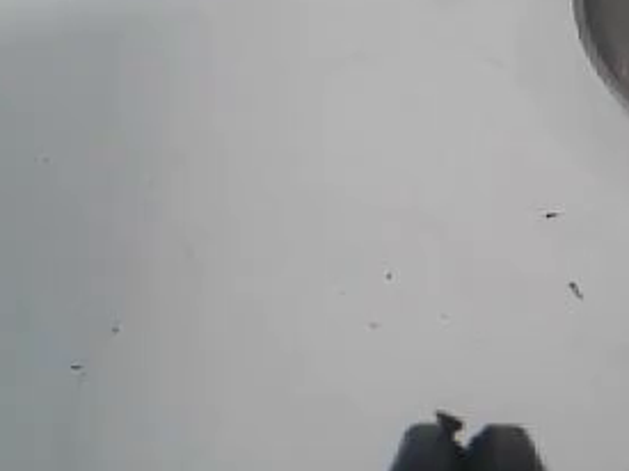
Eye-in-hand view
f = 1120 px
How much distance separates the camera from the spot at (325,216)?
Around 35.5 cm.
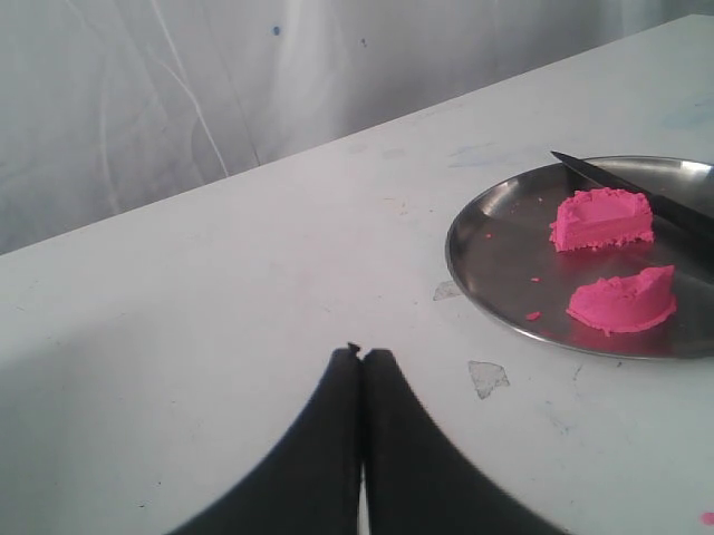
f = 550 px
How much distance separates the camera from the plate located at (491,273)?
Around 43.2 cm.
